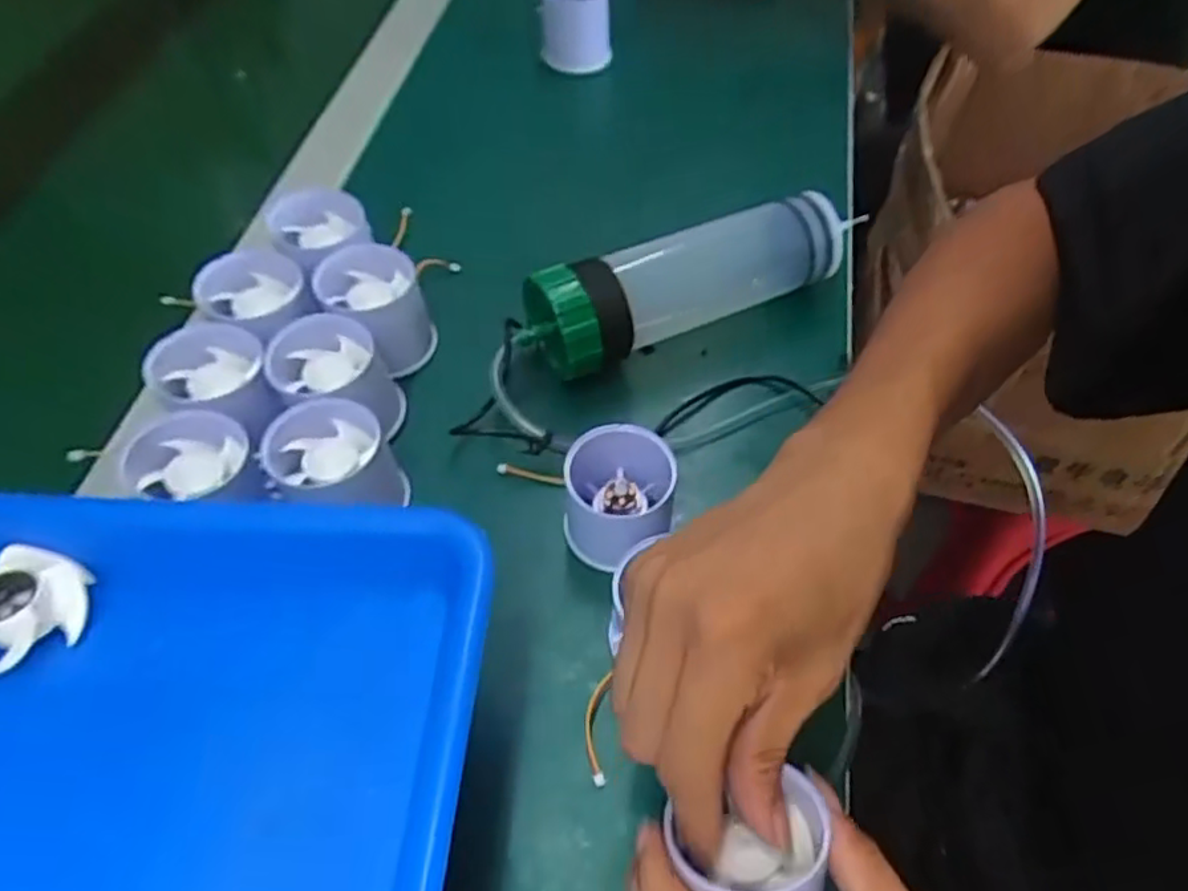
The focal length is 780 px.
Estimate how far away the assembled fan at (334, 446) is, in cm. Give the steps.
Opposite edges: (258, 458), (396, 458)
True span ≈ 6.6 cm
Span in the image = 396 - 258 = 138 px
Depth = focal length * true span / span in the image = 780 * 6.6 / 138 = 37.3 cm
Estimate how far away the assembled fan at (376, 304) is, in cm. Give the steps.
Opposite edges: (326, 257), (430, 358)
True span ≈ 8.1 cm
Span in the image = sqrt((430 - 326)^2 + (358 - 257)^2) = 145 px
Depth = focal length * true span / span in the image = 780 * 8.1 / 145 = 43.6 cm
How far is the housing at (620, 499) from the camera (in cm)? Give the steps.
Opposite edges: (612, 423), (612, 571)
True span ≈ 7.2 cm
Span in the image = 571 - 423 = 148 px
Depth = focal length * true span / span in the image = 780 * 7.2 / 148 = 37.9 cm
